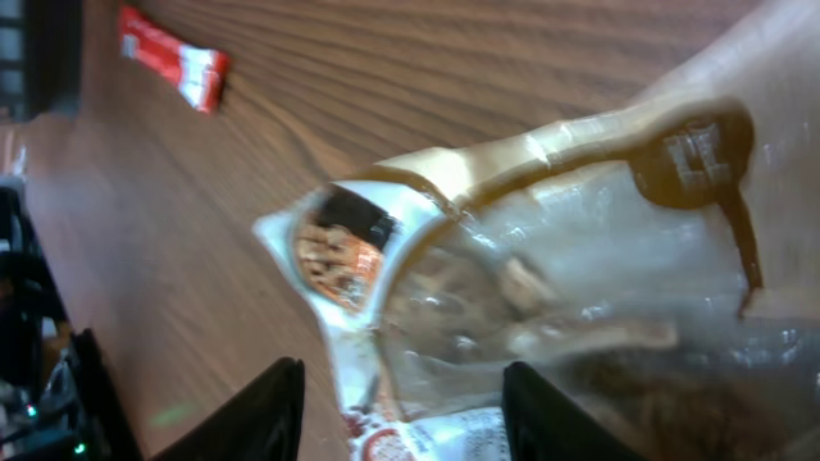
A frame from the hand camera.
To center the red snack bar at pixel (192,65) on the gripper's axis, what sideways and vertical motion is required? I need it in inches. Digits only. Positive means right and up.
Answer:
(-5, 2)
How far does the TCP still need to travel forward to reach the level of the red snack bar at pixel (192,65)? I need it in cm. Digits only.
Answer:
18
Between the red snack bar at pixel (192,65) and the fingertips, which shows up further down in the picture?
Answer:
the fingertips
